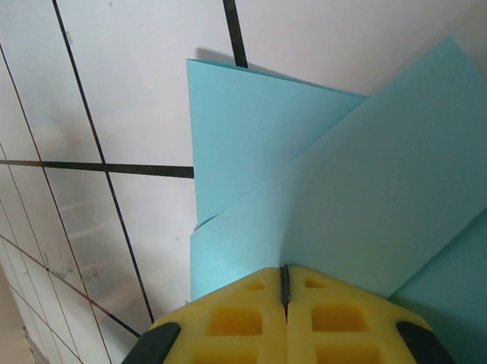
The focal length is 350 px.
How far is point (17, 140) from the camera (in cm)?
24.2
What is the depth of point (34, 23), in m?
0.159
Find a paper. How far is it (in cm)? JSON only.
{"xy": [395, 180], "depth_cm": 6.5}
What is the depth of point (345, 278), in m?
0.080
